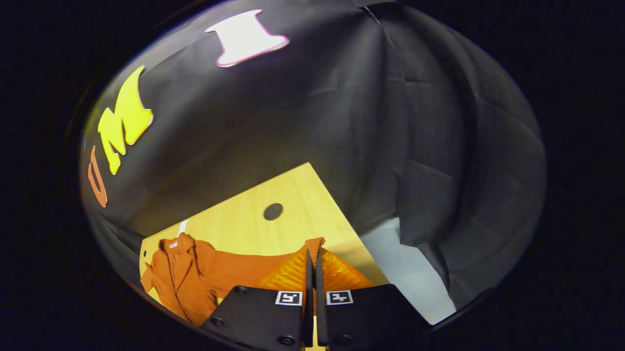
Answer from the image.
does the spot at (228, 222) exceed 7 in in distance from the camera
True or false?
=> true
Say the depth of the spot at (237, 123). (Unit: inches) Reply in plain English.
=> 13.8 in or so.
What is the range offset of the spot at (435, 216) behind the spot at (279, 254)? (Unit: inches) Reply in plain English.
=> It's 10.5 in farther away.
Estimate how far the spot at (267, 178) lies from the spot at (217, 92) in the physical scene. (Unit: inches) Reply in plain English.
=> Approximately 13.2 in.
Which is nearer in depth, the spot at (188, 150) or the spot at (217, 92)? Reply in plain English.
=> The spot at (217, 92) is closest.
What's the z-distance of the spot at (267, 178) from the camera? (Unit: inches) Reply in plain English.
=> Looks like 19.3 in.
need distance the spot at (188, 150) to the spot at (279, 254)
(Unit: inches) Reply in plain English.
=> Estimated: 15.2 in.
